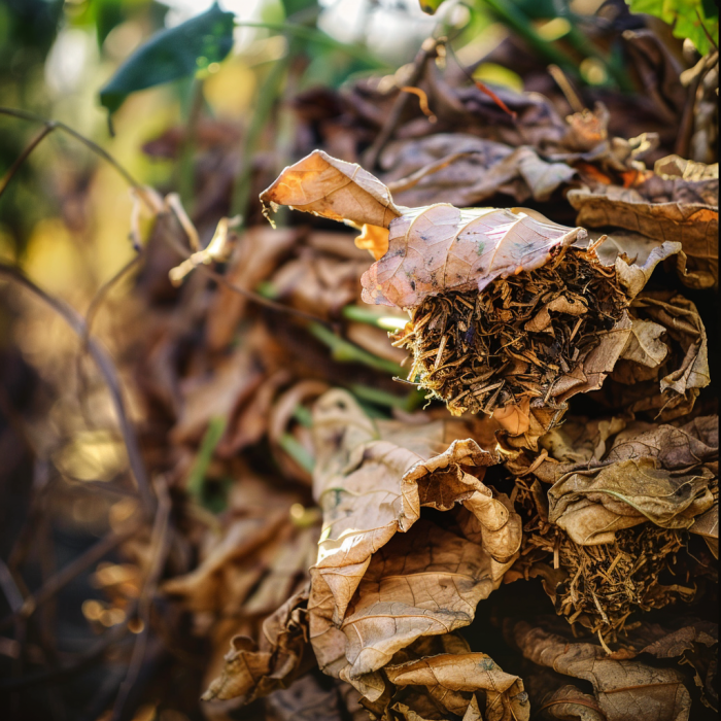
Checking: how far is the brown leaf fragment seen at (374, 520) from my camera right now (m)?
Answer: 0.323m
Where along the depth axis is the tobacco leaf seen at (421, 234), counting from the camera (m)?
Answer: 0.304m
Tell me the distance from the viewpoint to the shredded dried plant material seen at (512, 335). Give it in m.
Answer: 0.299m
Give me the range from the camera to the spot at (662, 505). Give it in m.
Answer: 0.303m
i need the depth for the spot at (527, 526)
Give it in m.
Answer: 0.325m
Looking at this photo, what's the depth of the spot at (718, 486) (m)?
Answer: 0.314m
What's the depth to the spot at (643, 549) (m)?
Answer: 0.316m
